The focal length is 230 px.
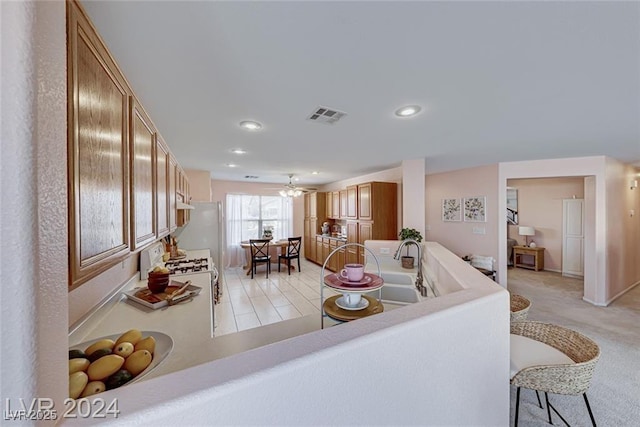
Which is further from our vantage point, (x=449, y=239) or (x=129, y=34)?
(x=449, y=239)

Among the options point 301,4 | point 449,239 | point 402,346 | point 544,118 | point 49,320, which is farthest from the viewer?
point 449,239

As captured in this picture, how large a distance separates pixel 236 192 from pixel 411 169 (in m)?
4.67

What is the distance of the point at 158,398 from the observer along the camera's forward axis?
17.2 inches

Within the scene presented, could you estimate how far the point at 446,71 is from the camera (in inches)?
53.4

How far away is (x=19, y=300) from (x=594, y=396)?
3290mm

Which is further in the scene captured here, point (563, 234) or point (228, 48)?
point (563, 234)

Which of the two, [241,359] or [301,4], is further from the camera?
[301,4]

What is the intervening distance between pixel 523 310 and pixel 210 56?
2.67m

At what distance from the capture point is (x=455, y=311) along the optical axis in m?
0.80

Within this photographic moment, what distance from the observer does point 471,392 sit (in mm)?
868

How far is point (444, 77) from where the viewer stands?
1417 mm

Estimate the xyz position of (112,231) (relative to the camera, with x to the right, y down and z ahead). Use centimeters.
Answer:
(-72, 6, 81)

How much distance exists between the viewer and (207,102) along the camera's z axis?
1.73 meters

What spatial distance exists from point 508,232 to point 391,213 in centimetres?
390

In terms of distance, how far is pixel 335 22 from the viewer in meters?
1.00

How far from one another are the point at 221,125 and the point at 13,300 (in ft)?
7.03

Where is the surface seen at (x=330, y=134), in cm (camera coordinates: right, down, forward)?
(11, -84, 249)

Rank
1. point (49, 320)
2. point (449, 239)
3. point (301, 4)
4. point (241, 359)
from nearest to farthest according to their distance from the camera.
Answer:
point (49, 320) < point (241, 359) < point (301, 4) < point (449, 239)

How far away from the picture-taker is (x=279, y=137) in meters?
2.57

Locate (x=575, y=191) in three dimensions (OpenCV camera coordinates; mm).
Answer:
(5592, -482, 5141)

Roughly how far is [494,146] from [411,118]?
64.9 inches

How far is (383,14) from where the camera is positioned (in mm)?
958
